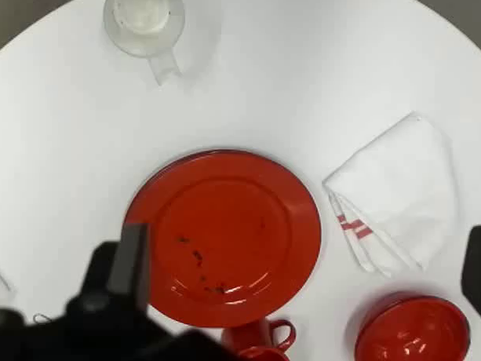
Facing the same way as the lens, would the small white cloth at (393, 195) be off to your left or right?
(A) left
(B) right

(B)

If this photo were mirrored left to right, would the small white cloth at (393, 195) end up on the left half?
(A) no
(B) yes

(B)

